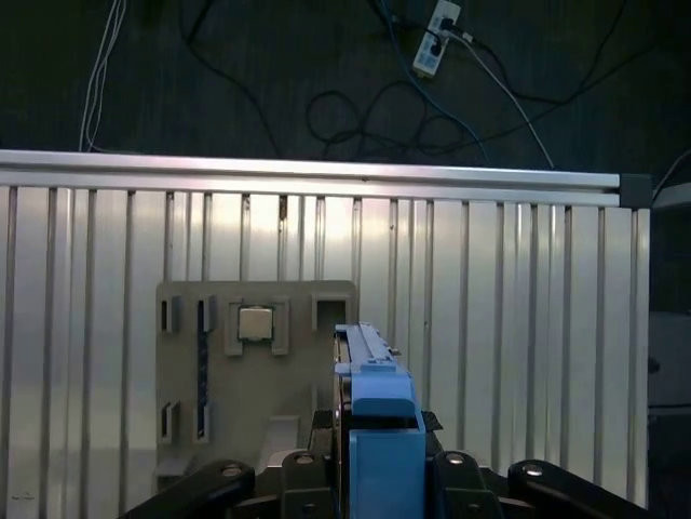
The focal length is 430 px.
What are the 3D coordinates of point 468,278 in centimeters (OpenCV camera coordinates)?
(13.6, 1.4, 46.9)

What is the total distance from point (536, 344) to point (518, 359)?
0.086 feet

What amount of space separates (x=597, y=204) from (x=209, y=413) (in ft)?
1.564

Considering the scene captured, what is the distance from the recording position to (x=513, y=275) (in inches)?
18.62

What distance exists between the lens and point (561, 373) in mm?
475

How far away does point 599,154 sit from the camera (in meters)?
1.352

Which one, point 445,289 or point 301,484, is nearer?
point 301,484

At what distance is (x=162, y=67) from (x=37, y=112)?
391mm

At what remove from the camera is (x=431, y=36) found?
129.6 cm

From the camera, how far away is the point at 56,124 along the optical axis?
4.125 feet

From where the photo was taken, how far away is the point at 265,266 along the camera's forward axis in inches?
17.89

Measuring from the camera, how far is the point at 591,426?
18.68 inches

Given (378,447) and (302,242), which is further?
(302,242)

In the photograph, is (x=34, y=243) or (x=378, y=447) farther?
(x=34, y=243)

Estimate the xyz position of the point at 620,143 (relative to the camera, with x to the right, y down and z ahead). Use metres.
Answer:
(0.887, -0.393, 1.357)

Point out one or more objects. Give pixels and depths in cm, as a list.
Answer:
- white power strip (433,26): 129.4 cm
- small square chip (256,324): 43.3 cm
- grey fixture plate (269,384): 44.5 cm
- dark floor (213,79): 128.7 cm

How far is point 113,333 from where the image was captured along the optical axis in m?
0.444

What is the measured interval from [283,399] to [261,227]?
0.596 feet
